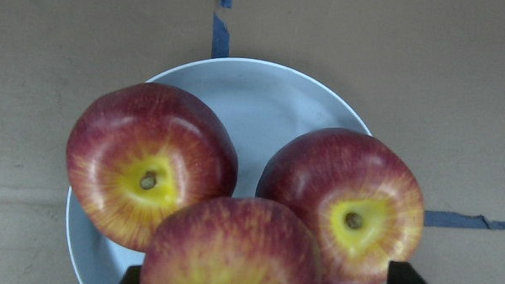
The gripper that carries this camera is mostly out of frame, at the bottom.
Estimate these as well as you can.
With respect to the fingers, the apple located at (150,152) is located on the left.
